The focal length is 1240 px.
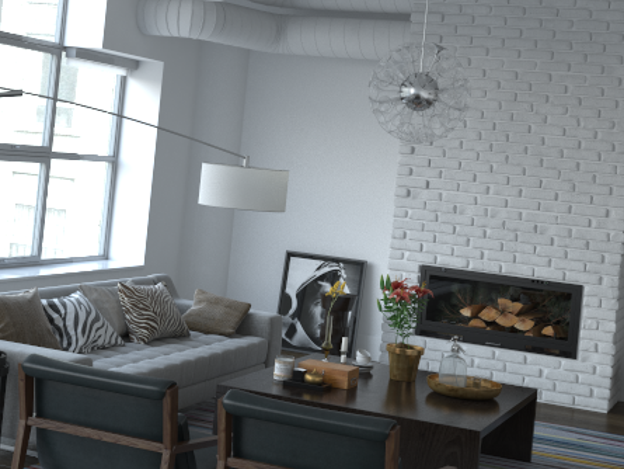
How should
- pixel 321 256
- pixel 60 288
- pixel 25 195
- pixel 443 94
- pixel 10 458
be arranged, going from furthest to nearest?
pixel 25 195 > pixel 321 256 > pixel 60 288 > pixel 443 94 > pixel 10 458

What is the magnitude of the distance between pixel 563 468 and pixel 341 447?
112 inches

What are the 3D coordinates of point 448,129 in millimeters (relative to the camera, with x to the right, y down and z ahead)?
(724, -558, 6628)

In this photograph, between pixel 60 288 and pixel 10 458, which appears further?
pixel 60 288

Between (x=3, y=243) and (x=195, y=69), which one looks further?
(x=3, y=243)

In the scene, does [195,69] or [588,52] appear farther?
[195,69]

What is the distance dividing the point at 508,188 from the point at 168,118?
8.87ft

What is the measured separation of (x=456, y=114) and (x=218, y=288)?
13.5 feet

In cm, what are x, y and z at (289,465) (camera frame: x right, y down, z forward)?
(-8, 80, 446)

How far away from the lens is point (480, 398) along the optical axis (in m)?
6.37

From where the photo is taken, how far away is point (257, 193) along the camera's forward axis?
19.4ft

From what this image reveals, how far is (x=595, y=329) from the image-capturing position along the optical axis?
869 centimetres

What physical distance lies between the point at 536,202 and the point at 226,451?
480 centimetres

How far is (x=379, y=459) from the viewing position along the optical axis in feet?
14.2

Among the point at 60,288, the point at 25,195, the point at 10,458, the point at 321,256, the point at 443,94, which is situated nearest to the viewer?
the point at 10,458

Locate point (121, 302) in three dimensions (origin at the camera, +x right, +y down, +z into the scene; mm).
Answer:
(-1089, 384, 7134)

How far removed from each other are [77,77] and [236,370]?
35.7m

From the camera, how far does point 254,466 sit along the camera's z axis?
4.48 meters

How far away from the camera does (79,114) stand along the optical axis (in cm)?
4185

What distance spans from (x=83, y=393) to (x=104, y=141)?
38973 millimetres

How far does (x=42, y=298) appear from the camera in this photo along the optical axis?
6800mm

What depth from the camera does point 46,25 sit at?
132 feet

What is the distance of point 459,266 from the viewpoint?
29.6ft
